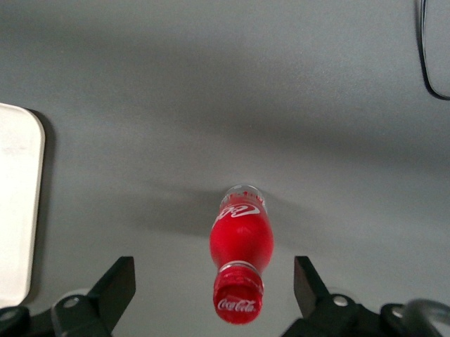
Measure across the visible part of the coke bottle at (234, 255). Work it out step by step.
Actual size ≈ 4.3 cm
Opposite edges: (211, 255), (271, 255)
Apparent size = 271 - 211 = 60 px
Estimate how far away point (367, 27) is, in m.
0.286
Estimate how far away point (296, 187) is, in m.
0.314
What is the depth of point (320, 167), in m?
0.309
